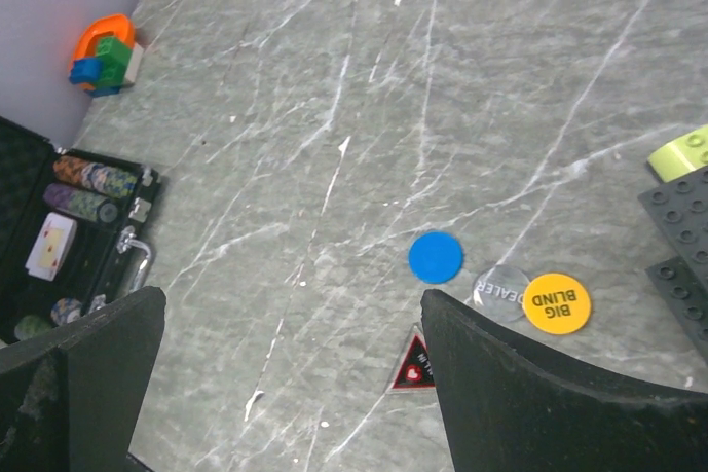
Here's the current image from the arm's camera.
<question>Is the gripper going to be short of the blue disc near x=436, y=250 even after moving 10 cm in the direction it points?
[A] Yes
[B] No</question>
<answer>[A]</answer>
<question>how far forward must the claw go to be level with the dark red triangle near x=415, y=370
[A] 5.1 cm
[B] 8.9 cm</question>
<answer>[B]</answer>
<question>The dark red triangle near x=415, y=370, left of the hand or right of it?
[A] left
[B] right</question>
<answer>[B]</answer>
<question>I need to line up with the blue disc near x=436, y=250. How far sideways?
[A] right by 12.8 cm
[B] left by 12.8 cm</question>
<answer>[A]</answer>
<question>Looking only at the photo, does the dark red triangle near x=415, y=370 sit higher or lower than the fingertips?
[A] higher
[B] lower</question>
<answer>[B]</answer>
